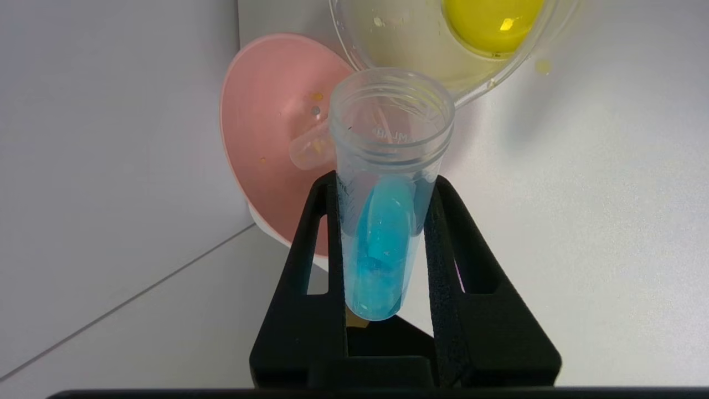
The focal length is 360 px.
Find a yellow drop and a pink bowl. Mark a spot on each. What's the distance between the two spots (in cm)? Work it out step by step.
Yellow drop: pixel (491, 24), depth ≈ 20.1 cm
Pink bowl: pixel (286, 71), depth ≈ 25.0 cm
Difference in the image plane ≈ 12.5 cm
Depth difference = 25.0 - 20.1 = 4.9 cm
Total distance = sqrt(difference in the image plane^2 + depth difference^2) = sqrt(12.5^2 + 4.9^2) = 13.4 cm
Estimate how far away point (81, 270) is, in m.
0.280
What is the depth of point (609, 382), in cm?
25.9
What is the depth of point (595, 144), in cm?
20.2
